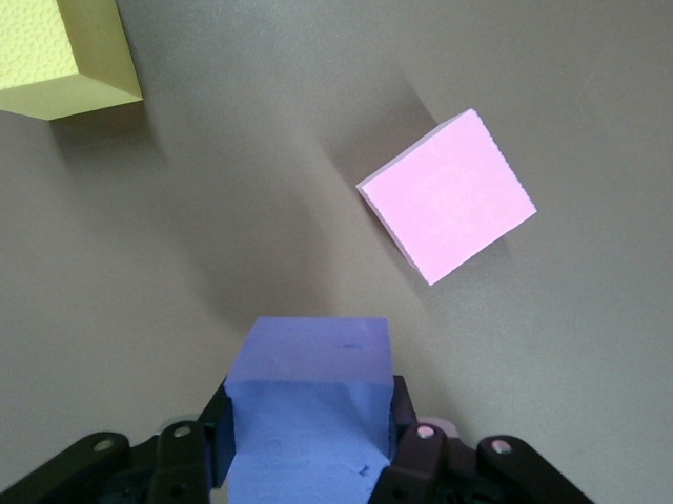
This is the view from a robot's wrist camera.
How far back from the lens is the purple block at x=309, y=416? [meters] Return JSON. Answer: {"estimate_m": 0.136}
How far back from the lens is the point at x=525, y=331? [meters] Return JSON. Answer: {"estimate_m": 0.267}
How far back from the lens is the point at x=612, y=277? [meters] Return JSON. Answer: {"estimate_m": 0.261}
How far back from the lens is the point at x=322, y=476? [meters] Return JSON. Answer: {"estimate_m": 0.140}
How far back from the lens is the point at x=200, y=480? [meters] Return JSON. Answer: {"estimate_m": 0.088}
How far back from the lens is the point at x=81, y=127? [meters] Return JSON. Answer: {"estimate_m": 0.245}
